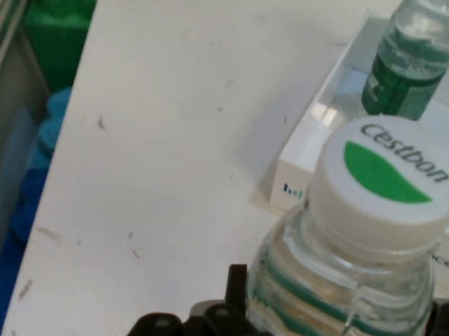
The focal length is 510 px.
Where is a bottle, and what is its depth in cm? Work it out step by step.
Position in the image: (417, 48)
Edges: (381, 41), (445, 70)
Apparent size = sqrt((445 - 381)**2 + (70 - 41)**2) = 70 px
Physical size ~ 5.8 cm
Distance = focal length * physical size / apparent size = 510 * 5.8 / 70 = 42.3 cm
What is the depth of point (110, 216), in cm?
48.4
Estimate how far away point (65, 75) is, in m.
0.888
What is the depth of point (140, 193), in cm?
49.6
